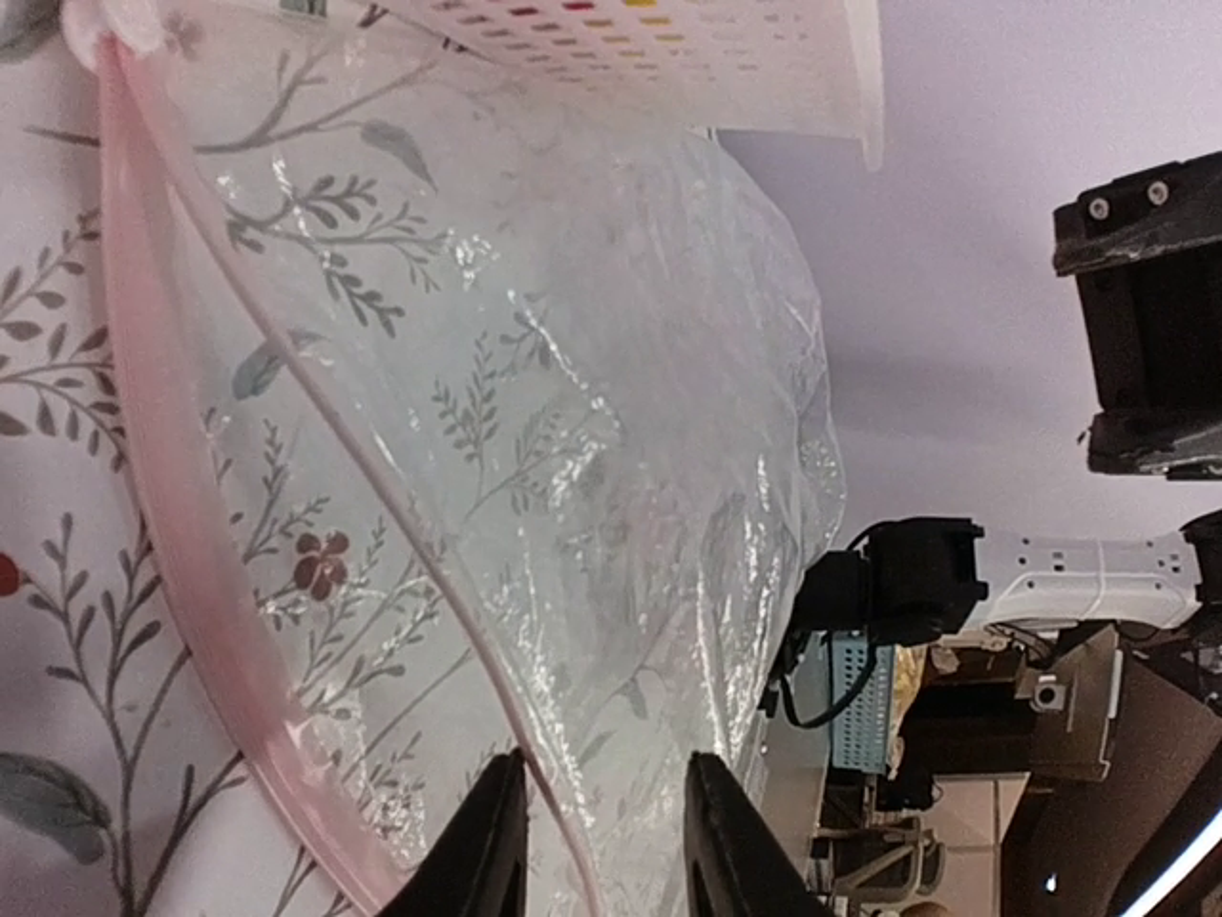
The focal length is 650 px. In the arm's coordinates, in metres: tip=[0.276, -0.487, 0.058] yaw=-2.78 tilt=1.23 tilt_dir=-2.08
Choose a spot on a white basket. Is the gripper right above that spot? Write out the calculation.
White basket: pixel (766, 65)
Spot straight below the gripper: (359, 733)
Error right in the picture ~ 0.034 m
Error up in the picture ~ 0.157 m
Picture right, in the arm's axes = (cos(yaw), sin(yaw)) = (cos(-2.78), sin(-2.78)) = (-0.935, -0.354)
Picture up, in the arm's axes = (-sin(yaw), cos(yaw)) = (0.354, -0.935)
Move = error right * picture right + error up * picture up = 0.034 * (-0.935, -0.354) + 0.157 * (0.354, -0.935) = (0.024, -0.159) m
Goal = tip + move = (0.276, -0.487) + (0.024, -0.159) = (0.300, -0.646) m
Distance to move = sqrt(0.024**2 + (-0.159)**2) = 0.161 m
Lined up (within 0.02 m)? 0.161 >= 0.02, so no
